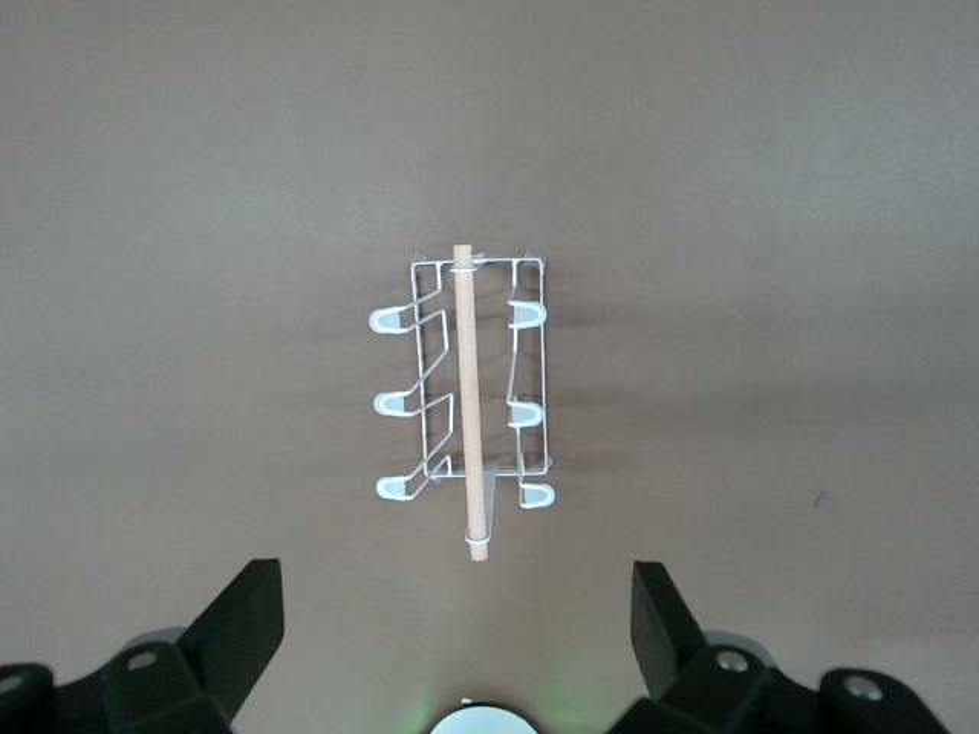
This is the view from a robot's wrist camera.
### What's the straight-line gap from fingertip to the cup holder at pixel (x=467, y=390)? Reply in plain English.
Estimated at 28.9 centimetres.

